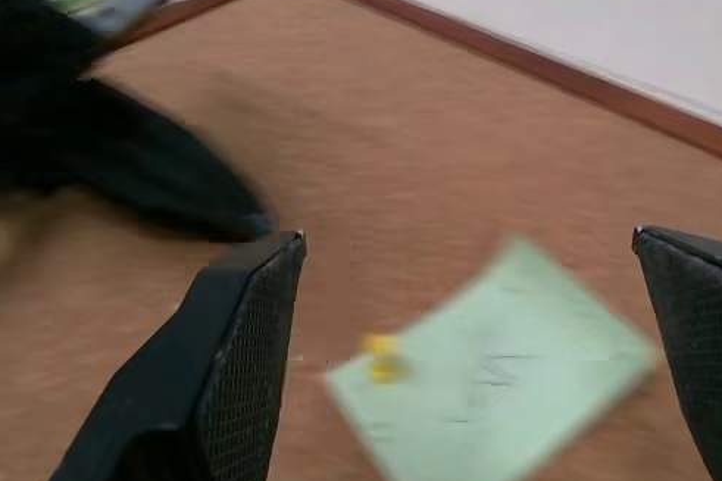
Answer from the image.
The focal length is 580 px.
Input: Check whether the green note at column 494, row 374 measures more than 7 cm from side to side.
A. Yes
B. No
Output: B.
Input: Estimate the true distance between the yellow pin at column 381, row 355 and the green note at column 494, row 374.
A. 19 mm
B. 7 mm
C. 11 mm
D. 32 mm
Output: D.
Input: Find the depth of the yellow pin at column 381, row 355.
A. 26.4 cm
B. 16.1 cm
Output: B.
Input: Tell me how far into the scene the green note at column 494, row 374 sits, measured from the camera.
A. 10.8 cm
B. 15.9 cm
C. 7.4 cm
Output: B.
